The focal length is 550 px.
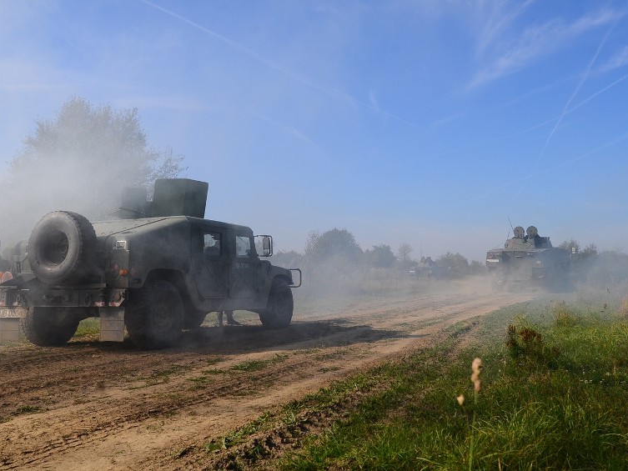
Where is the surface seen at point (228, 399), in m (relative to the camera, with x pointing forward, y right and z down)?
(5.45, -0.84, 1.63)

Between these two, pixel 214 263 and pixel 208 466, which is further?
pixel 214 263

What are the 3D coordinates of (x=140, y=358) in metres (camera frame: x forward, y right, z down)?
(8.04, -2.54, 1.80)

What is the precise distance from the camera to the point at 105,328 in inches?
334

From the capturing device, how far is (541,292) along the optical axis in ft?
93.5

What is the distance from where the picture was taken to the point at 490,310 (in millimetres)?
17098

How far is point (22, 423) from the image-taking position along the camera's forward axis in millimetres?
4521

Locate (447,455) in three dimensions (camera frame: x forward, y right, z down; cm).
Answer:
(321, 78, 129)

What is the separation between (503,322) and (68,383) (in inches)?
397

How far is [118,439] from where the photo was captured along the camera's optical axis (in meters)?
4.05

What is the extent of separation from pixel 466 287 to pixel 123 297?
2876cm

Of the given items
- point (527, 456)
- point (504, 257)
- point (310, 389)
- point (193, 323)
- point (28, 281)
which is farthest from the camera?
point (504, 257)

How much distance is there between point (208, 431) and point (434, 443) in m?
1.76

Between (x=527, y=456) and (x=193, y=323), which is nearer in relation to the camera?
(x=527, y=456)

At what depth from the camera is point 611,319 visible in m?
11.5

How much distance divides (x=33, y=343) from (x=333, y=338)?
208 inches

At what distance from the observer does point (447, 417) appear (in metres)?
4.18

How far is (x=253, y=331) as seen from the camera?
12.0 meters

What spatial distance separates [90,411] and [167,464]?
5.86ft

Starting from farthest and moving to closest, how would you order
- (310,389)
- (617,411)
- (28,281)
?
(28,281), (310,389), (617,411)

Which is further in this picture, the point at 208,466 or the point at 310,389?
the point at 310,389

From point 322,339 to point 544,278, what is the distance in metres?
20.7

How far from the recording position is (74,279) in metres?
8.43
